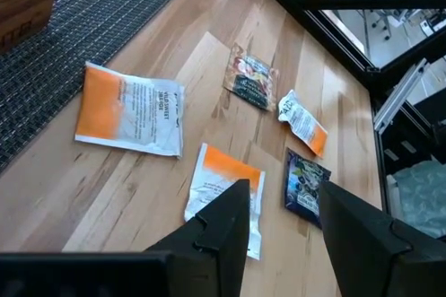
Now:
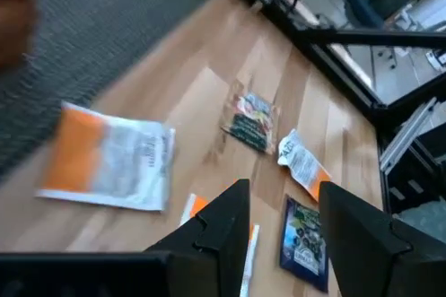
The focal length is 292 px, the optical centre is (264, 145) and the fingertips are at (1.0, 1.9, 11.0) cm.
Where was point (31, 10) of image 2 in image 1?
out of view
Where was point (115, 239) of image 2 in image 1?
[141, 178]
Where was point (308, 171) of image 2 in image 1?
[306, 128]
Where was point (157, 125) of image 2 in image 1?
[168, 82]
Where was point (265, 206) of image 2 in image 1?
[269, 157]
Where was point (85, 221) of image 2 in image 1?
[115, 162]
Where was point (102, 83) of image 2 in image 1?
[115, 45]
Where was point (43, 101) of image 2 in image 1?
[66, 60]
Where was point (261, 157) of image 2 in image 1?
[263, 114]
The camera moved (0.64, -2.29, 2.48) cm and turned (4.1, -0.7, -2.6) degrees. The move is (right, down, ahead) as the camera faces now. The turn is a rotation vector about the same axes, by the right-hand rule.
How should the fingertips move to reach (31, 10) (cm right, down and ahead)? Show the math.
Match in image 1: out of view, so can't triangulate
Estimated depth ~ 15.6 cm
Right of the camera ~ -12.6 cm
Down from the camera ~ -7.3 cm
Offset = (right, down, depth) - fingertips = (-12.6, -7.3, 15.6) - (1.0, 1.9, 11.0) = (-13.6, -9.2, 4.6) cm
Between the fingers? no
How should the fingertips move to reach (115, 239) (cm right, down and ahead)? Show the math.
Match in image 1: (141, 178)
Lens distortion: small
Corrected for the turn = (141, 178) rotated by (-4.1, 0.7, 2.6) degrees = (142, 194)
Disparity in y = 194 - 239 = -45 px
Pixels from centre = 194 - 145 = 49 px
Depth = (focal length * move down - pixels from centre * move ahead) / disparity = (292 * (-2.29) - 49 * 2.48) / (-45) = (-668.68 - 121.52) / (-45) = -790.2 / (-45) = 17.6 cm
Right of the camera = (x - centre x) * depth / focal length = (115 - 264) * 17.6 / 292 = -9.0 cm
Down from the camera = (y - centre y) * depth / focal length = (239 - 145) * 17.6 / 292 = 5.7 cm
Offset = (right, down, depth) - fingertips = (-9.0, 5.7, 17.6) - (1.0, 1.9, 11.0) = (-10.0, 3.8, 6.6) cm
Between the fingers? no
